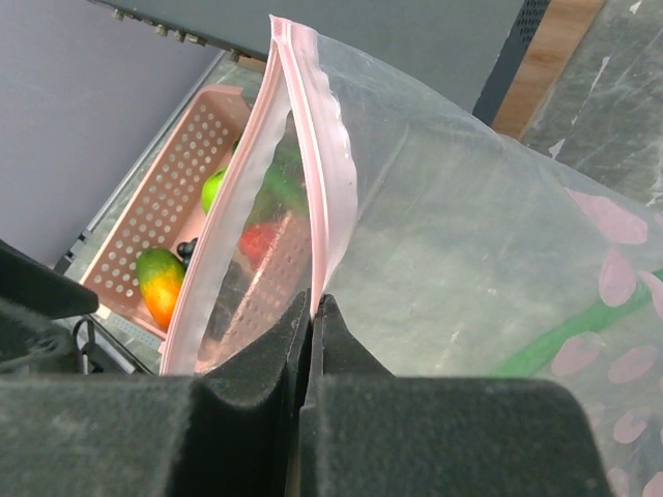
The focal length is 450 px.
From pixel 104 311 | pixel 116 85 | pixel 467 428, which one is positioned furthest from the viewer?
pixel 116 85

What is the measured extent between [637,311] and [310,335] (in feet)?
0.942

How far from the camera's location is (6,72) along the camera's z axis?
537 millimetres

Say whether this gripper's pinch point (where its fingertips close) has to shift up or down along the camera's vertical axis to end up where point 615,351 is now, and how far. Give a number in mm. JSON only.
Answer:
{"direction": "down", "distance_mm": 52}

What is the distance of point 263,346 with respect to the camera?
0.097 m

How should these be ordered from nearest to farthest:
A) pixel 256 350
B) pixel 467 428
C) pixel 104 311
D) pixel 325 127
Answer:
pixel 467 428, pixel 256 350, pixel 325 127, pixel 104 311

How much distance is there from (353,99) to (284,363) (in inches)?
3.90

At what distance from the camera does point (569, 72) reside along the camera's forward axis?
1.558ft

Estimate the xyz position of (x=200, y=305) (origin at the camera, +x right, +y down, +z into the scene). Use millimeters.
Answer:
(-55, 24, 188)

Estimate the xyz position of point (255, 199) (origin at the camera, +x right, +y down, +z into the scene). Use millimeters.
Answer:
(-29, -18, 168)

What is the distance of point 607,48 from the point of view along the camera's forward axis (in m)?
0.472

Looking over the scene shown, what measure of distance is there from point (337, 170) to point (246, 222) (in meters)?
0.059

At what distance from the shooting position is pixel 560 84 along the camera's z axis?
0.473 metres

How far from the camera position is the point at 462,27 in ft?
0.769

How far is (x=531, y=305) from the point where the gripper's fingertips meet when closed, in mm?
181

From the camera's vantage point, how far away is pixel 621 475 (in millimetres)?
309

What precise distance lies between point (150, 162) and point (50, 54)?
186 mm

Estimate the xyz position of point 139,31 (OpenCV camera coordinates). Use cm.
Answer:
(-27.5, -31.1, 63.7)

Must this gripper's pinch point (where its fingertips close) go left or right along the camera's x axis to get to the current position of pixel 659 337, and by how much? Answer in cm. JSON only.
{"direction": "right", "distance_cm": 23.1}

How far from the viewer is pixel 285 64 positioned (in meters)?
0.130

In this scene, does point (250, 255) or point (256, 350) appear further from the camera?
point (250, 255)

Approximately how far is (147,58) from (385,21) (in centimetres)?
52.9

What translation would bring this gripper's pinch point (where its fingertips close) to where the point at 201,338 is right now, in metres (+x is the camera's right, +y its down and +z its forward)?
(-0.050, 0.021, 0.044)

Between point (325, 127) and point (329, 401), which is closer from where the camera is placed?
point (329, 401)

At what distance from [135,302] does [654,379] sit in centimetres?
51.1

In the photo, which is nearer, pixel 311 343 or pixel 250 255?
pixel 311 343

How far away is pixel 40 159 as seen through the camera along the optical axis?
0.605 metres
